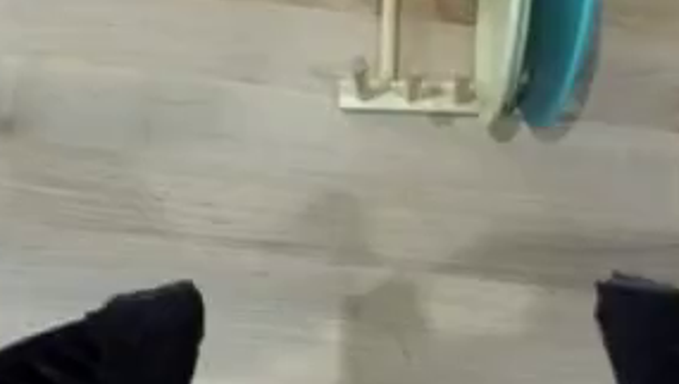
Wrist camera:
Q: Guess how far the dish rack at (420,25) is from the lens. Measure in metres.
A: That's 0.478 metres.
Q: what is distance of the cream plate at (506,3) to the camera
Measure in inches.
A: That's 15.0 inches.
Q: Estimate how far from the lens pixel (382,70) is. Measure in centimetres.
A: Roughly 47.0 centimetres.
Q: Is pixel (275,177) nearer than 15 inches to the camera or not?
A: No.
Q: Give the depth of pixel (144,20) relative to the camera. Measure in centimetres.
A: Roughly 49.2 centimetres from the viewpoint.
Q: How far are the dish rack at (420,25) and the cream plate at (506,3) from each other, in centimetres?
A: About 10.3 centimetres apart.
